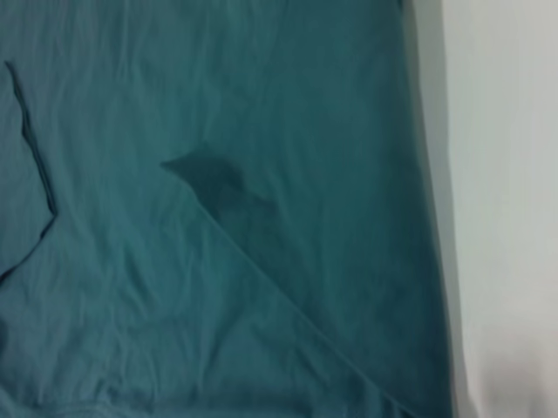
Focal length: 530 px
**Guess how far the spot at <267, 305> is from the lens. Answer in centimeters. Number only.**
27.2

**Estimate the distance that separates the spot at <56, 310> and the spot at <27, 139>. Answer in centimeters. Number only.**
15.5

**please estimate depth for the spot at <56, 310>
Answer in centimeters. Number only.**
40.1

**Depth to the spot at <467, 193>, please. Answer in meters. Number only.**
0.215

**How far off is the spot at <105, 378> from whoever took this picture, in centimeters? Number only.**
35.4

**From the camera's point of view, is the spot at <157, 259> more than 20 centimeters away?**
yes

